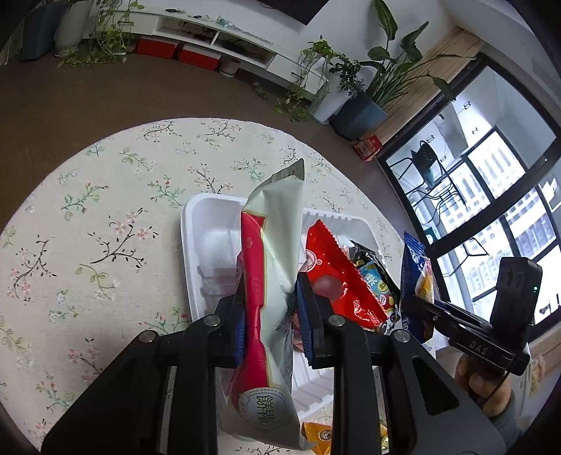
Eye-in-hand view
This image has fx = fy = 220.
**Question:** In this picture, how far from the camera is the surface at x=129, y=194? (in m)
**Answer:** 0.181

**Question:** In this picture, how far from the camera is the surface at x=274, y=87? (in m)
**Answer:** 1.829

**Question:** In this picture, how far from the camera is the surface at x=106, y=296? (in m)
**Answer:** 0.128

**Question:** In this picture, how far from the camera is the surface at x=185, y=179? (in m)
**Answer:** 0.216

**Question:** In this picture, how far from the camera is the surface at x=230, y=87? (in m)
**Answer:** 1.492

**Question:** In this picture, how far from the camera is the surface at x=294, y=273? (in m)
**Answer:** 0.110

